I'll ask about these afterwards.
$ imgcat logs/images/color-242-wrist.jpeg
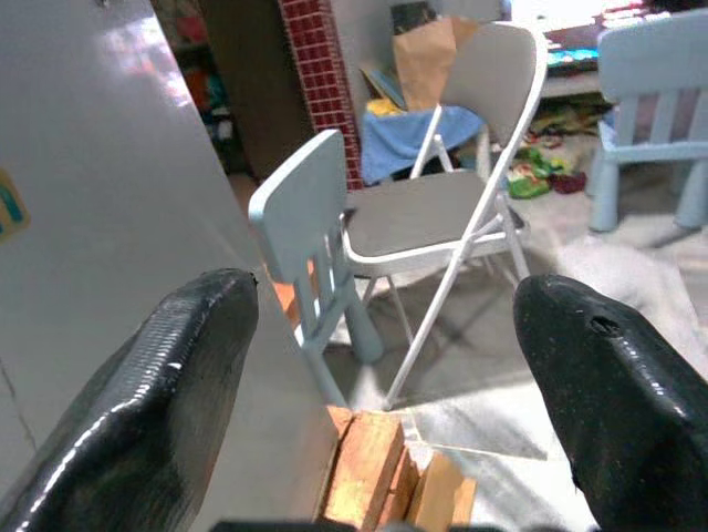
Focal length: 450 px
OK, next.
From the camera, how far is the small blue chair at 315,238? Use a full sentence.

The depth of the small blue chair at 315,238 is 86 cm.

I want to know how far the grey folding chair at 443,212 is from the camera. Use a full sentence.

From the lens, the grey folding chair at 443,212 is about 95 cm away.

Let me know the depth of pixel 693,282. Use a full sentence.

Pixel 693,282 lies at roughly 115 cm from the camera.

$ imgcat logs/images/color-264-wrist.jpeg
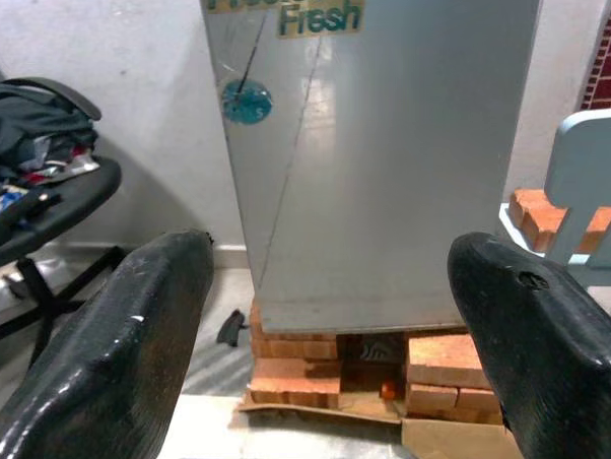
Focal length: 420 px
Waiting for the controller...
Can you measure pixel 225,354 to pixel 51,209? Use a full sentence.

Taking depth into account, pixel 225,354 and pixel 51,209 are 53 cm apart.

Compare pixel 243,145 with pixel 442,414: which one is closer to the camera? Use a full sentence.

Between pixel 243,145 and pixel 442,414, the one closer to the camera is pixel 243,145.

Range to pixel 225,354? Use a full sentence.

The estimated depth of pixel 225,354 from the camera is 106 cm.

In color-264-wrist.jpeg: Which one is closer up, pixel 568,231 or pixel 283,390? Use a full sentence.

Comparing pixel 568,231 and pixel 283,390, the smaller distance from the camera belongs to pixel 568,231.

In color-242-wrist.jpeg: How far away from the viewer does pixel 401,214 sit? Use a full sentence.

The scene depth at pixel 401,214 is 98 cm.

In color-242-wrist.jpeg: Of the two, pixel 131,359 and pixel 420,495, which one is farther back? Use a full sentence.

Out of pixel 131,359 and pixel 420,495, the one further from the camera is pixel 420,495.

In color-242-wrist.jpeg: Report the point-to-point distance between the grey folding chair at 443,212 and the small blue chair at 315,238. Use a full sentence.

The distance of the grey folding chair at 443,212 from the small blue chair at 315,238 is about 28 cm.

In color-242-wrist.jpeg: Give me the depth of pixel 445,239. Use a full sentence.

In camera coordinates, pixel 445,239 has a depth of 87 cm.

